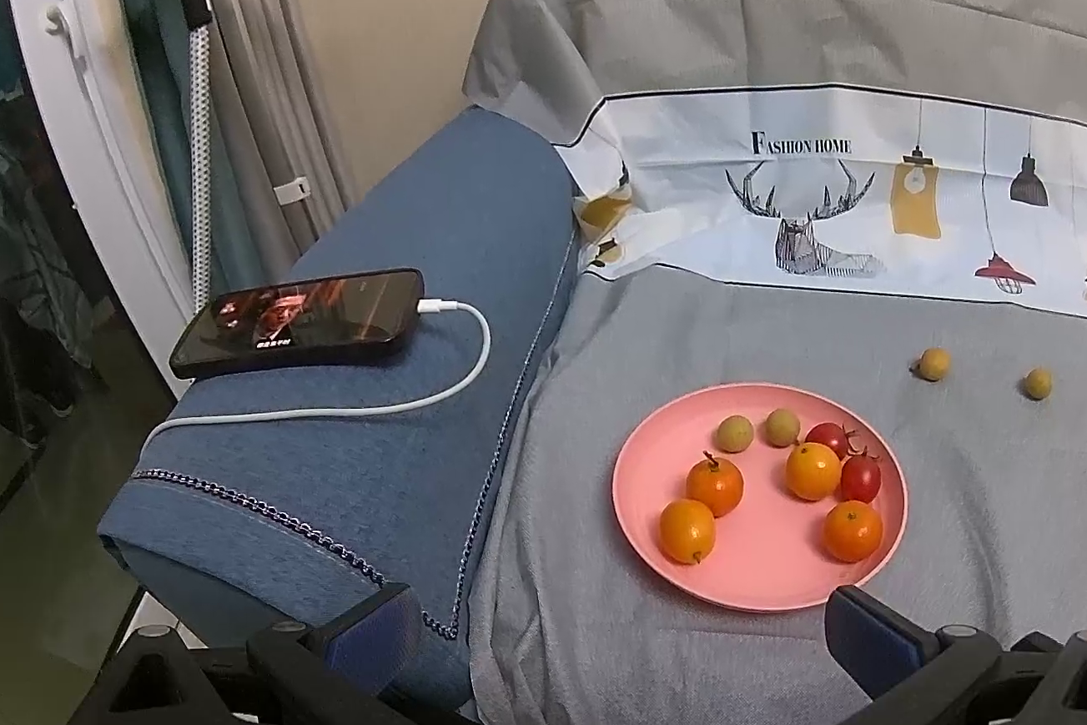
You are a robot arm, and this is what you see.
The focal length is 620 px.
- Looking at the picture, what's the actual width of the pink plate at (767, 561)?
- 0.20 metres
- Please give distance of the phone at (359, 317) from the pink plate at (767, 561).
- 0.29 metres
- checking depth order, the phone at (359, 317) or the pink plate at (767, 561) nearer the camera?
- the phone
